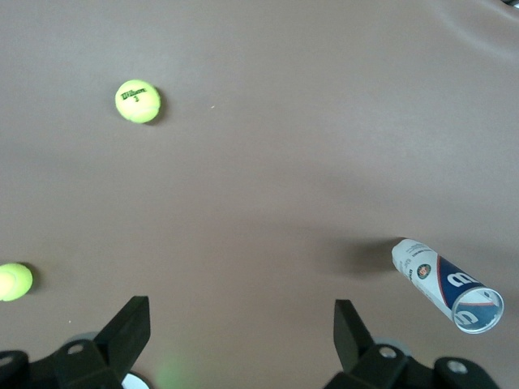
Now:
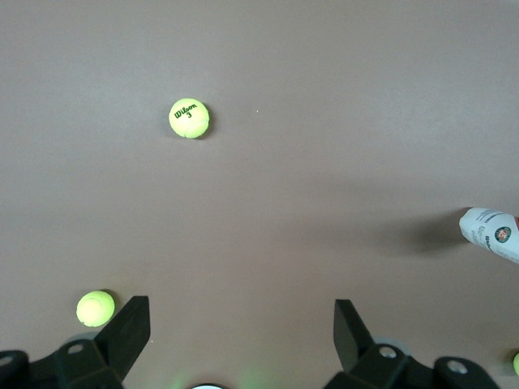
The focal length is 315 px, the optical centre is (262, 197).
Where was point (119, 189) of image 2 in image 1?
[53, 161]
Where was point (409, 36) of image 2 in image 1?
[377, 62]
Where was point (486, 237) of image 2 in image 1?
[410, 270]
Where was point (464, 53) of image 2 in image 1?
[425, 89]
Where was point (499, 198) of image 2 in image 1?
[432, 234]
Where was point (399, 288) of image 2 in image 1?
[325, 303]
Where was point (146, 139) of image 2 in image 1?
[90, 114]
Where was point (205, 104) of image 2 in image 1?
[158, 89]
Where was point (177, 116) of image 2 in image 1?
[123, 97]
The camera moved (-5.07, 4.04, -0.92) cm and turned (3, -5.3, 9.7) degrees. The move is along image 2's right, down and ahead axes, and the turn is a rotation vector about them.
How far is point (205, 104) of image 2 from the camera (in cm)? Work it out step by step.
Match in image 1: (158, 89)
Lens distortion: small
Without the rotation = (158, 89) rotated by (-3, 5.3, -9.7) degrees = (176, 125)
Parallax in x = 176 - 205 = -29 px
Pixels from centre = 176 - 262 = -86 px
Depth = (focal length * move right - pixels from centre * move ahead) / parallax = (315 * (-5.07) - (-86) * (-0.92)) / (-29) = (-1597.05 - 79.12) / (-29) = -1676.17 / (-29) = 57.8 cm
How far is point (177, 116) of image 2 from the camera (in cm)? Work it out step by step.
Match in image 1: (123, 97)
Lens distortion: small
Without the rotation = (123, 97) rotated by (-3, 5.3, -9.7) degrees = (145, 139)
Parallax in x = 145 - 177 = -32 px
Pixels from centre = 145 - 262 = -117 px
Depth = (focal length * move right - pixels from centre * move ahead) / parallax = (315 * (-5.07) - (-117) * (-0.92)) / (-32) = (-1597.05 - 107.64) / (-32) = -1704.69 / (-32) = 53.3 cm
